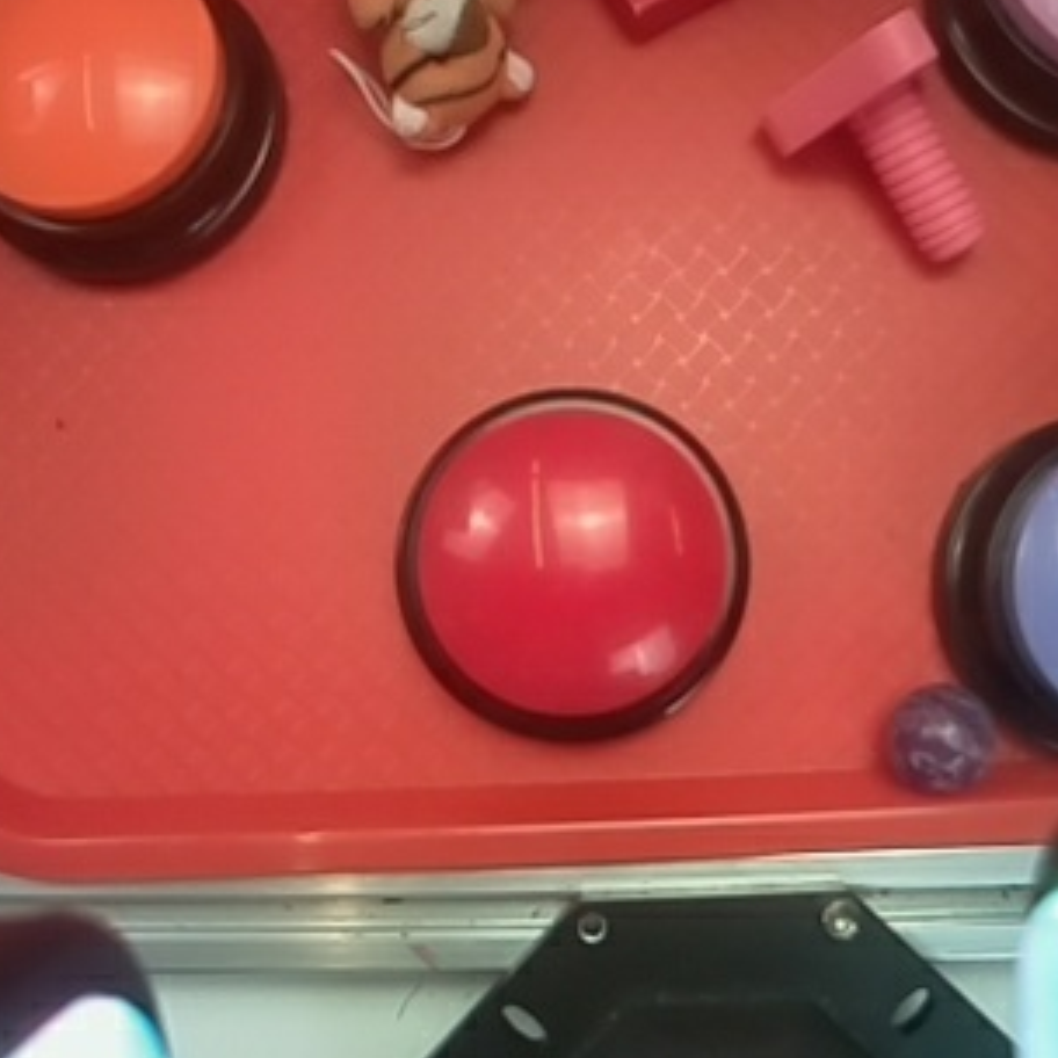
To keep the pink bolt @ column 889, row 130 in the shot while discarding one half, left or right, which half goes? left
Putting the orange button @ column 99, row 102 into the spot the red button @ column 572, row 562 currently occupies means moving it which way in the image, left or right? right
If the arm is centered on the small plush tiger @ column 433, row 8 and needs to be centered on the pink bolt @ column 889, row 130, does it move left or right in the camera view? right
Suppose the red button @ column 572, row 562 leans over sideways onto the small purple ball @ column 941, row 739. Which side of the red button @ column 572, row 562 should be propped, left or right, camera's view? right
Which one could be packed into the other's tight-fitting case, the red button @ column 572, row 562 or the small purple ball @ column 941, row 739? the small purple ball
When handing tools across in bottom-to-top image order, which of the small purple ball @ column 941, row 739 or the red button @ column 572, row 562 passes over first? the small purple ball
